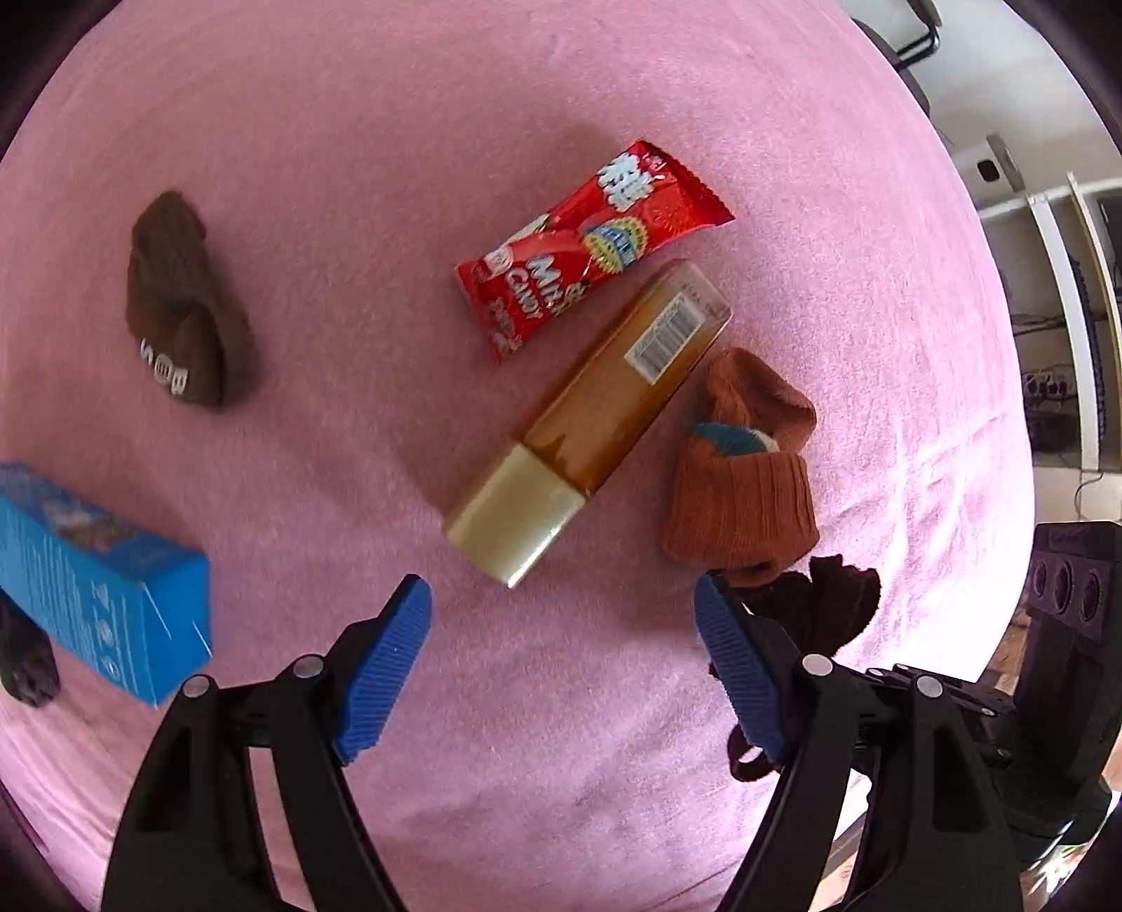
**Calculate the distance from the pink fleece-like cover at (491, 104) to the amber bottle at (595, 412). Report lengths in centimetres.**
14.0 cm

**how wide the amber bottle is (centimetres)?**
2.7 cm

**The orange sock at (743, 476) and the candy wrapper at (587, 245): distance (centimetres)?**
8.5 cm

**What's the distance to the pink fleece-like cover from the camera position (centimetres)?**
12.9 cm

